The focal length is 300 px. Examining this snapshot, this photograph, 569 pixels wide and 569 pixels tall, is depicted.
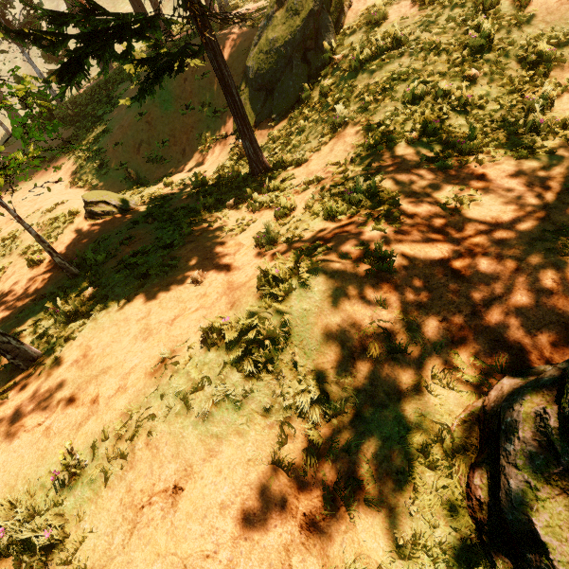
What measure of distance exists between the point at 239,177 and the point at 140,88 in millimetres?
4082

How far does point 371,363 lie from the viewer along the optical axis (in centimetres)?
393

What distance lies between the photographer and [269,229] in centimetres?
658

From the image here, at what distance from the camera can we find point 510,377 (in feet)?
11.1

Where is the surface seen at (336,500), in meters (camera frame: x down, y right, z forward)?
(2.23, 0.54, 3.13)

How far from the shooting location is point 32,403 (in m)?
5.05

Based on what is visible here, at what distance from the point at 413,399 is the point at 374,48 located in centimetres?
1109

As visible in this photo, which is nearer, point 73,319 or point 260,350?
point 260,350

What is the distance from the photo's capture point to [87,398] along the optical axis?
15.7 feet

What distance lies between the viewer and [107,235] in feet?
32.5

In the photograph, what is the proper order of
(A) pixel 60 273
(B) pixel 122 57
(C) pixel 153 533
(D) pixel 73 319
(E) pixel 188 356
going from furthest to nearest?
1. (A) pixel 60 273
2. (B) pixel 122 57
3. (D) pixel 73 319
4. (E) pixel 188 356
5. (C) pixel 153 533

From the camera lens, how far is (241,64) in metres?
13.9

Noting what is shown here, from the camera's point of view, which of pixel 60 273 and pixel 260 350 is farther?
pixel 60 273

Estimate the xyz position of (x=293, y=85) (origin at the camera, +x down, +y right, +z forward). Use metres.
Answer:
(-7.64, 0.32, 11.69)

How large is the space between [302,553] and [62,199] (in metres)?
16.6

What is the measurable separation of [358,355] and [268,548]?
88.9 inches

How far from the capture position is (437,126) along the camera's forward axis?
7.59 m

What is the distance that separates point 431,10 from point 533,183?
7.84 m

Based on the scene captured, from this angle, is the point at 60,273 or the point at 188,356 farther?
the point at 60,273

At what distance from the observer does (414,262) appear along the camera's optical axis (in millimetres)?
4829

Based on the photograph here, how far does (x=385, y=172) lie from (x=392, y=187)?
720 millimetres

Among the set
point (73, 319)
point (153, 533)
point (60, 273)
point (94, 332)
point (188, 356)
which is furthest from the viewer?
point (60, 273)

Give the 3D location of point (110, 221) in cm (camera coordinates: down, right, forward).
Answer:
(-229, -629, 1085)
